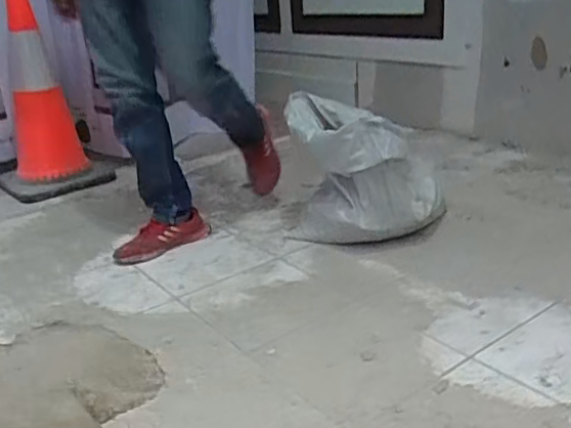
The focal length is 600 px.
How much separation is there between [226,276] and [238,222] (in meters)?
0.383

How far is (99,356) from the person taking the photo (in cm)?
121.3

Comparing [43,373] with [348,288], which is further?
[348,288]

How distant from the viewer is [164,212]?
1.666m

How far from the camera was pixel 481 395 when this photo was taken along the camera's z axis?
40.34 inches

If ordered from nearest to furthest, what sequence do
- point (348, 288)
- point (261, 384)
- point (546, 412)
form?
point (546, 412)
point (261, 384)
point (348, 288)

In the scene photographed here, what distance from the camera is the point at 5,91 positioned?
235.7 cm

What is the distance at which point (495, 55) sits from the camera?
2.438 m

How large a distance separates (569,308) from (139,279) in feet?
3.291

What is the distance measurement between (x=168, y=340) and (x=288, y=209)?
0.745m

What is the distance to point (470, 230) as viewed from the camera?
1690mm

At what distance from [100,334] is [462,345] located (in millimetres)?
747

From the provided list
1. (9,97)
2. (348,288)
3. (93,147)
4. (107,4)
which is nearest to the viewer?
(107,4)

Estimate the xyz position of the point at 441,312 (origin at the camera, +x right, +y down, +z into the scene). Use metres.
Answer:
(0.335, 0.212, 1.290)

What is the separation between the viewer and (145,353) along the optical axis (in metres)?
1.230

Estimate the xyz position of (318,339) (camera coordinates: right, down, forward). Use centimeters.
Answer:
(6.7, 25.4, 121.7)

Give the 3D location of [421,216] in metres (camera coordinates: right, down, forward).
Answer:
(0.375, 0.007, 1.661)

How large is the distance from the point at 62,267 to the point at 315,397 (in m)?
0.902

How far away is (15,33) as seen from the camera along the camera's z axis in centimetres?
205.2

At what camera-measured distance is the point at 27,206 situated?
6.918 feet

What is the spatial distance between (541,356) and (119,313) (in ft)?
2.927

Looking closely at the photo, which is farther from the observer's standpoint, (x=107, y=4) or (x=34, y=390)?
(x=107, y=4)

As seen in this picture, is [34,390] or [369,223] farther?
[369,223]
